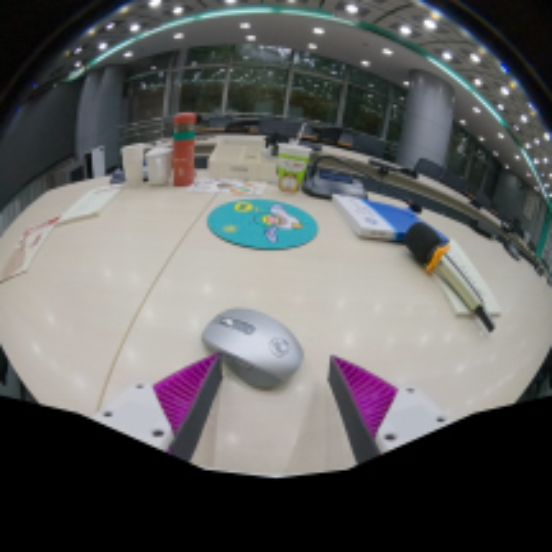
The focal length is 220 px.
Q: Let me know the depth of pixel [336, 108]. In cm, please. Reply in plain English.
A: Pixel [336, 108] is at a depth of 390.5 cm.
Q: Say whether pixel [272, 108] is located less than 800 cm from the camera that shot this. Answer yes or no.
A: yes
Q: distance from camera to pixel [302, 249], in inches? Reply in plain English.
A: Pixel [302, 249] is at a depth of 14.7 in.
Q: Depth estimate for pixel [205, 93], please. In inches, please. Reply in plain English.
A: The z-distance from the camera to pixel [205, 93] is 138.8 in.
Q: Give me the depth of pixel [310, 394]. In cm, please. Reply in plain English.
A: The camera sees pixel [310, 394] at a depth of 18.3 cm.
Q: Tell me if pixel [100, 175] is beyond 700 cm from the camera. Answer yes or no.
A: no
